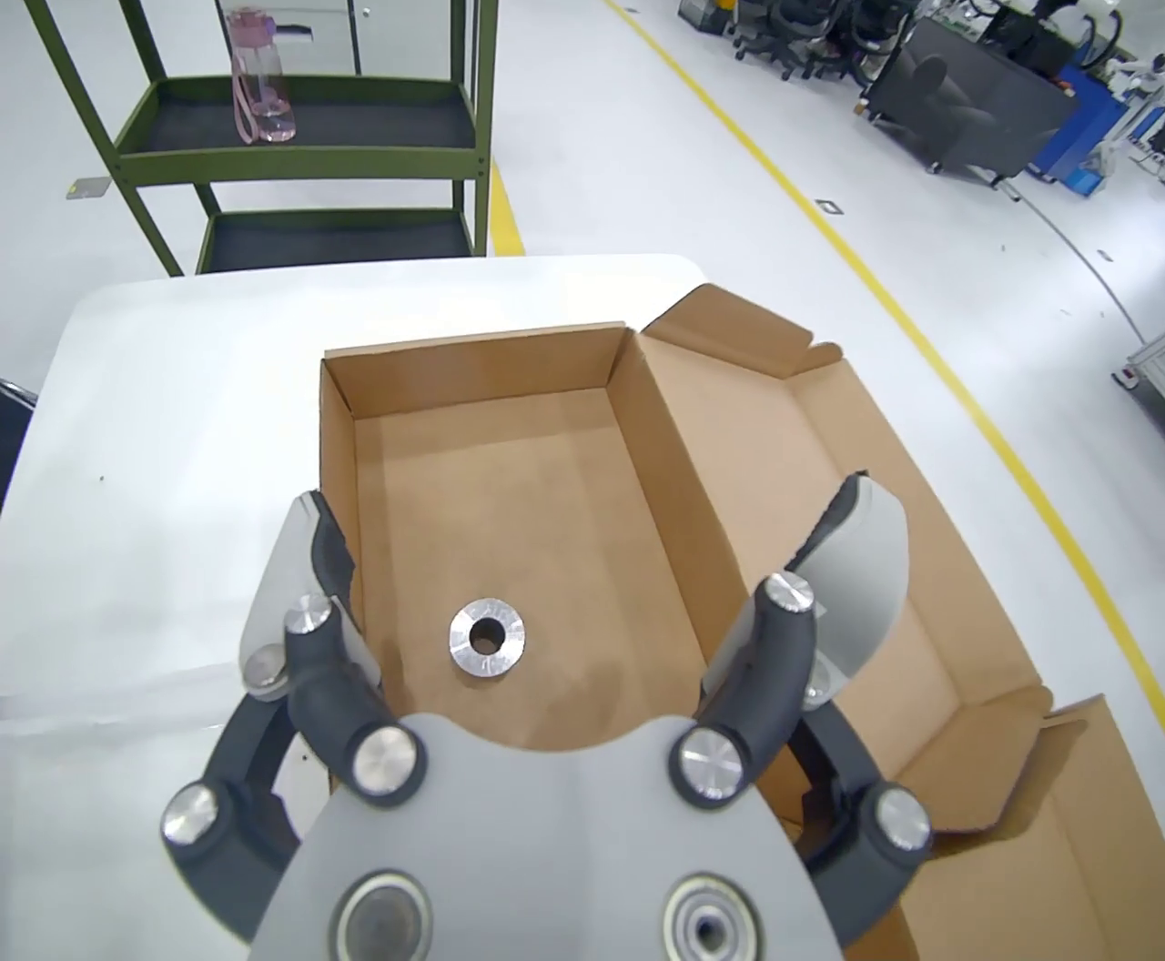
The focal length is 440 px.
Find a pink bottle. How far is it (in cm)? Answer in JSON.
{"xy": [258, 78], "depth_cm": 74.4}
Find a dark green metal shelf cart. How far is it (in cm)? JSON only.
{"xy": [300, 156], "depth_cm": 73.3}
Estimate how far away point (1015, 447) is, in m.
1.303
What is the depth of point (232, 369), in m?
0.333
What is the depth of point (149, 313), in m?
0.347
